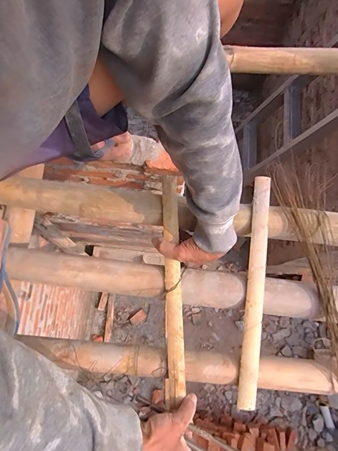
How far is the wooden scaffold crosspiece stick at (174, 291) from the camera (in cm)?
50.8
